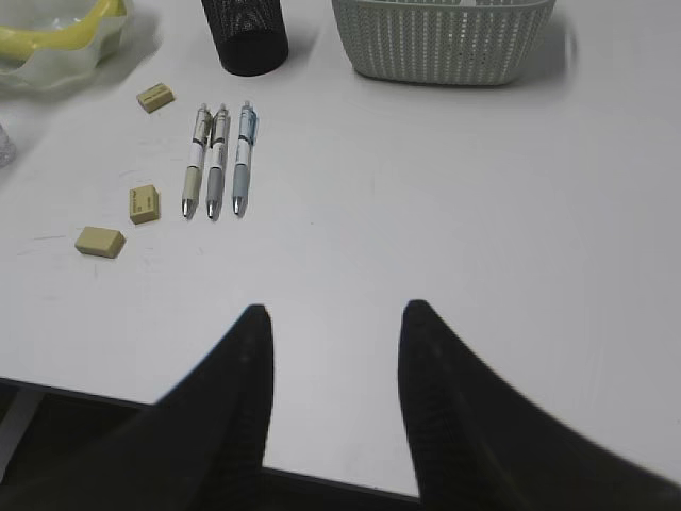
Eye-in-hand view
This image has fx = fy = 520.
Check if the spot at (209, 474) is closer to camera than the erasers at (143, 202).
Yep.
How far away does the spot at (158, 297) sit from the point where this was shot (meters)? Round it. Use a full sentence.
Measured from the camera, the spot at (158, 297) is 0.39 meters away.
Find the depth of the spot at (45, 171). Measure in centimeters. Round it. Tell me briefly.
The spot at (45, 171) is at a depth of 49 centimeters.
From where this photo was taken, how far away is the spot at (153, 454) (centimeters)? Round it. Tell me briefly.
The spot at (153, 454) is at a depth of 6 centimeters.
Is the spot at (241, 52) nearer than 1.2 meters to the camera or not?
Yep.
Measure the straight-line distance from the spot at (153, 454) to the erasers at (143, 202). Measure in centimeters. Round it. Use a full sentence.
The direct distance between the spot at (153, 454) and the erasers at (143, 202) works out to 40 centimeters.
